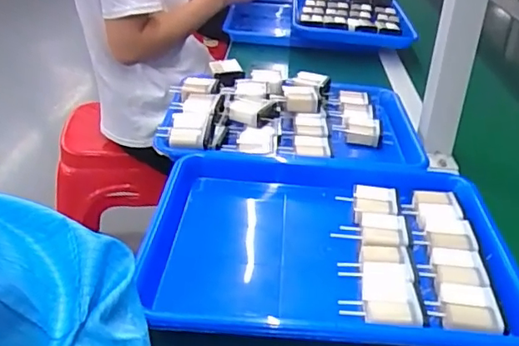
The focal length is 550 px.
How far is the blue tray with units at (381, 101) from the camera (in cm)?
74.6
